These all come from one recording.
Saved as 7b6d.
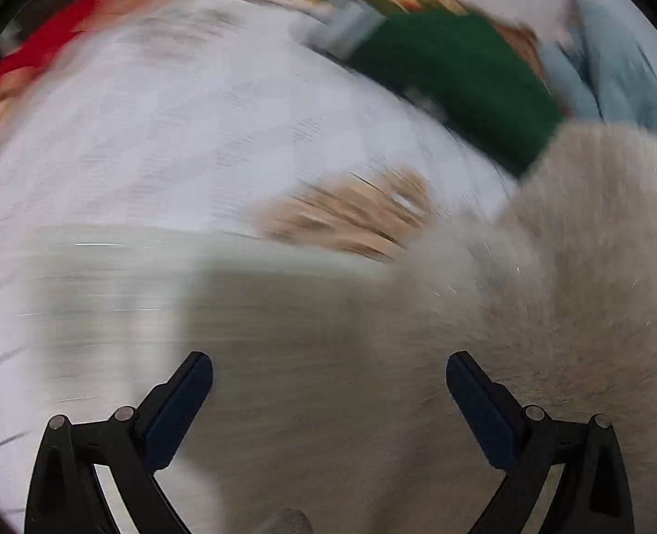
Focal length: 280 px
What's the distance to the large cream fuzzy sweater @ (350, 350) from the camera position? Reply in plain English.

I'd say 0.164 meters.

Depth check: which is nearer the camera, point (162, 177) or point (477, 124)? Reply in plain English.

point (162, 177)

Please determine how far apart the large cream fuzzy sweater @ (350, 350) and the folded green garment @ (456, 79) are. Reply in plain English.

About 0.291 meters apart.

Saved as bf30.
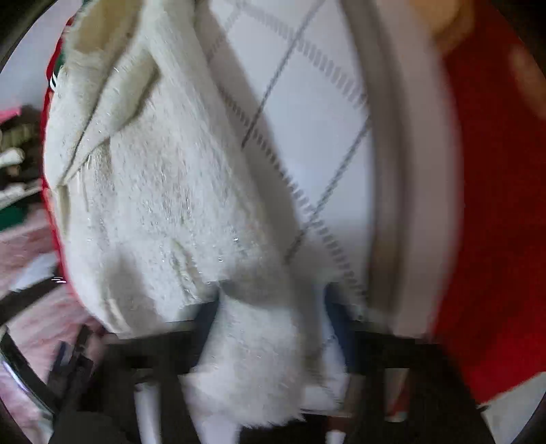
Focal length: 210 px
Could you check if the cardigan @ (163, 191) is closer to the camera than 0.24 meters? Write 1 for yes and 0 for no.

1

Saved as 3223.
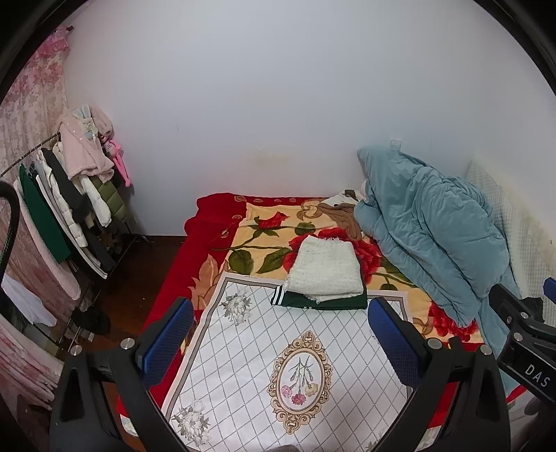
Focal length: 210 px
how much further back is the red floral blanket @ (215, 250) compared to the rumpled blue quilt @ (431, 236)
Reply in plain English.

Close to 0.248 meters.

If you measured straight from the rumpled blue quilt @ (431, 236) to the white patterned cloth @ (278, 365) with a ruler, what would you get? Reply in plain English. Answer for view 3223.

I'd say 0.846 meters.

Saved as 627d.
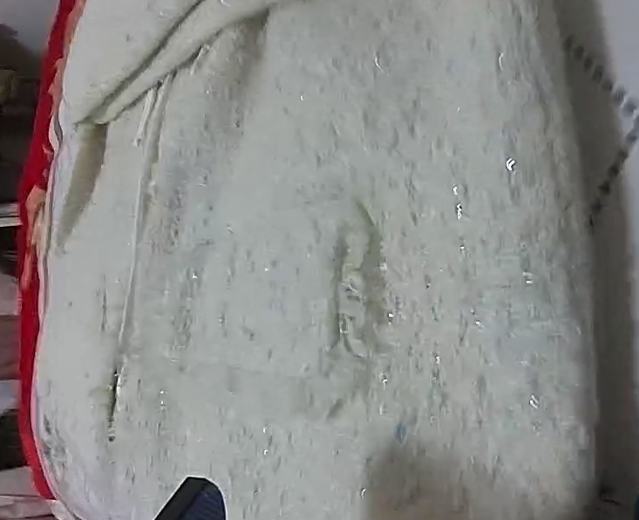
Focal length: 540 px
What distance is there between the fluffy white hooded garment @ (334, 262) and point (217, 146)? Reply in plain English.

0.112 meters or so.

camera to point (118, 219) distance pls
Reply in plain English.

It's roughly 0.353 meters from the lens.

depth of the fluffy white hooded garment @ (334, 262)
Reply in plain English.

Somewhere near 0.171 meters.

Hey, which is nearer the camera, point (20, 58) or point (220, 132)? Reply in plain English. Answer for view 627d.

Point (220, 132) is in front.

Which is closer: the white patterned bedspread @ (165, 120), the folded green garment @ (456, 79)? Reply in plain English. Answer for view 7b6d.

the white patterned bedspread

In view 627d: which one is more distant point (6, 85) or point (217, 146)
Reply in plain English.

Point (6, 85) is deeper.

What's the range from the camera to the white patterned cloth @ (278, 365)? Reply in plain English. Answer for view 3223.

Roughly 0.623 meters.

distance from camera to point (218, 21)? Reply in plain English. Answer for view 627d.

Looks like 0.248 meters.

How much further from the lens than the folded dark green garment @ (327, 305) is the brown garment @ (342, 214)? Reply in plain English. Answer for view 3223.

Depth difference is 0.424 meters.

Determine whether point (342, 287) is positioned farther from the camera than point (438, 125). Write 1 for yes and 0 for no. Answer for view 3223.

0

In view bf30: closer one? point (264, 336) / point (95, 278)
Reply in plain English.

Point (264, 336) is closer.

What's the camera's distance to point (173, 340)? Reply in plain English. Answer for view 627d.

The camera is 0.261 meters from point (173, 340).

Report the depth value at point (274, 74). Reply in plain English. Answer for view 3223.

Point (274, 74) sits about 0.900 meters away.

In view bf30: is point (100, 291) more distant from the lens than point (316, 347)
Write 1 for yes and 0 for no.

1

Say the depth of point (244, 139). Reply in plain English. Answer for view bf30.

0.098 meters, roughly.

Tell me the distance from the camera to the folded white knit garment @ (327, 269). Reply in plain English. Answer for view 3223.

It's 0.788 meters away.

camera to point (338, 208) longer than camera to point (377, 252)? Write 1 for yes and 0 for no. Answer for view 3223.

1

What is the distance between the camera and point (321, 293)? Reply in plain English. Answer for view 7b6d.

Around 0.177 meters.

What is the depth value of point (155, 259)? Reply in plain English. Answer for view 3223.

Approximately 1.594 meters.

